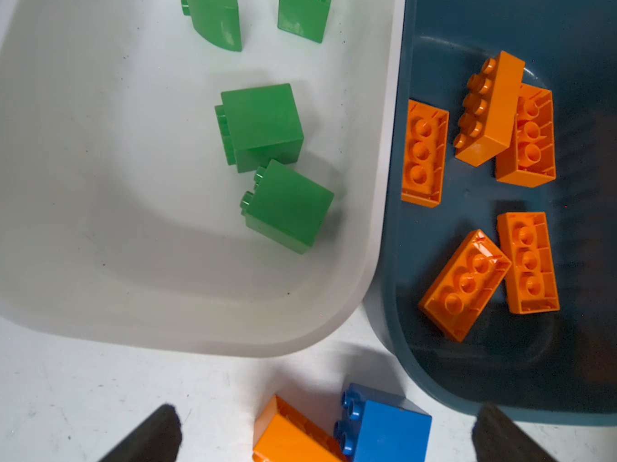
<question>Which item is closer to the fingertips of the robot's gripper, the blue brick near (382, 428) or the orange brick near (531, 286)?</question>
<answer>the blue brick</answer>
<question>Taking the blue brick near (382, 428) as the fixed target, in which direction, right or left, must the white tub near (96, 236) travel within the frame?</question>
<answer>right</answer>
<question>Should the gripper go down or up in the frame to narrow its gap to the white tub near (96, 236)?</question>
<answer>up</answer>
